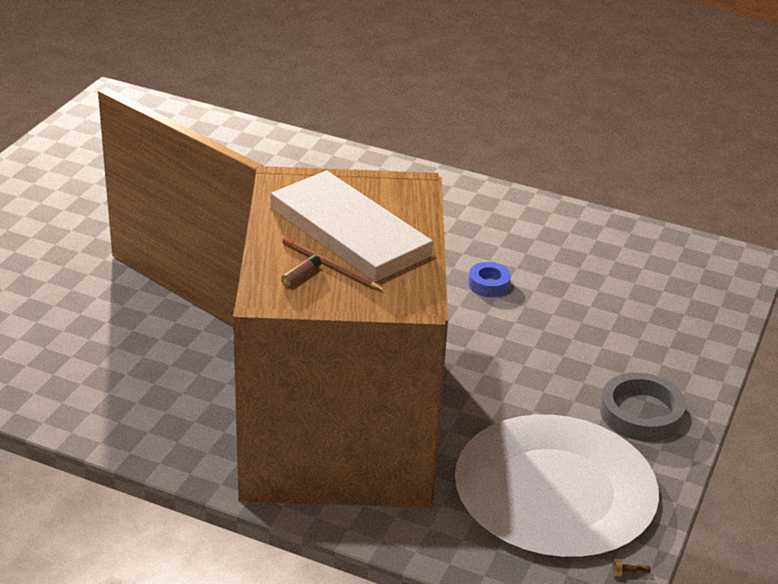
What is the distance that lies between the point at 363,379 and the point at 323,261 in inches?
5.34

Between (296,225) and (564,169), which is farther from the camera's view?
(564,169)

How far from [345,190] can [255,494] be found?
1.169 ft

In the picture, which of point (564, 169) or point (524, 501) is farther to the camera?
point (564, 169)

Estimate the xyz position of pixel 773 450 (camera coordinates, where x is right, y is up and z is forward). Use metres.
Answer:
(0.804, -0.331, 2.984)

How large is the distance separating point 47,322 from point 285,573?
0.967 meters

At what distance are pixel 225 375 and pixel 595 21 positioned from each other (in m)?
3.147

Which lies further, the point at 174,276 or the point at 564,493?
the point at 174,276

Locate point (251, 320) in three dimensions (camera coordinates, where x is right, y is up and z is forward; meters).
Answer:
(-0.140, -0.029, 1.452)

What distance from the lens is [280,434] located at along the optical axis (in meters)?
1.542

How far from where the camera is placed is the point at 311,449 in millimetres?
1555

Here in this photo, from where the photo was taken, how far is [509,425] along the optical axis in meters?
1.704

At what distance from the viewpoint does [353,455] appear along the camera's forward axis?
156.0cm

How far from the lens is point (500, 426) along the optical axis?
1.700 metres

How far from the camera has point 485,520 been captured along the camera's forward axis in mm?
1574

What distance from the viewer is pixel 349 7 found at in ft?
15.241

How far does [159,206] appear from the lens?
1846 millimetres

